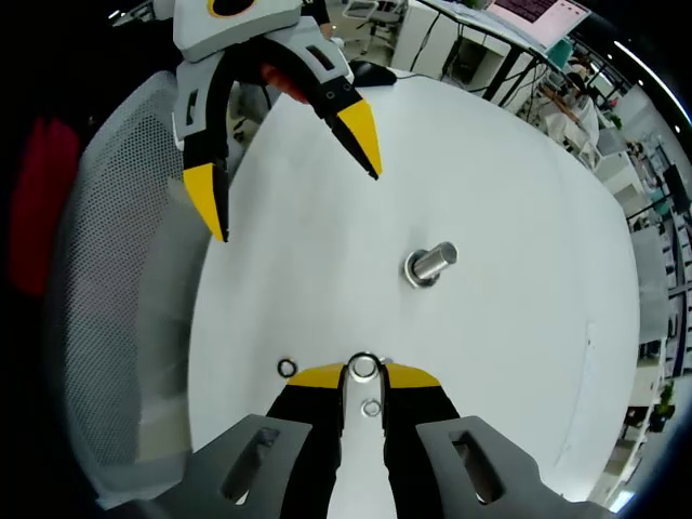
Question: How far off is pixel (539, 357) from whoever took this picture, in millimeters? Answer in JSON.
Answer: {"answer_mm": 211}

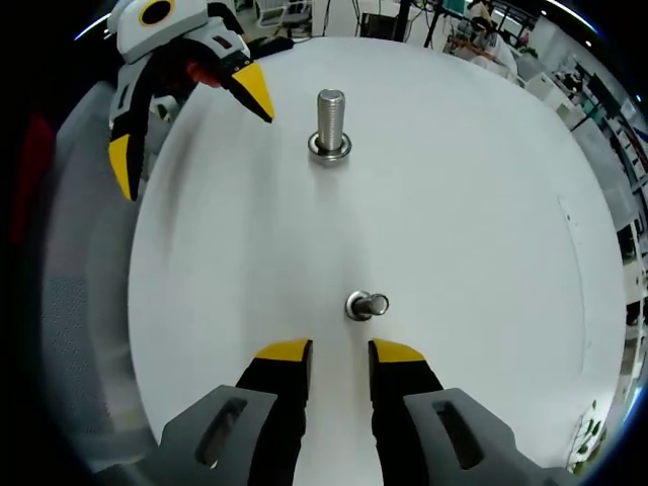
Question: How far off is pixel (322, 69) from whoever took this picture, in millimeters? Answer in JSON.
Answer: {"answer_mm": 242}

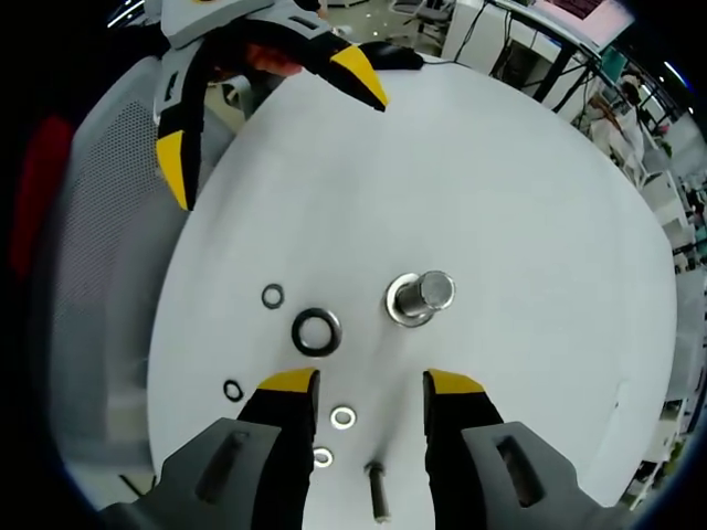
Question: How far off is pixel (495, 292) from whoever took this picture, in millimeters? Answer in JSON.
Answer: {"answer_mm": 168}

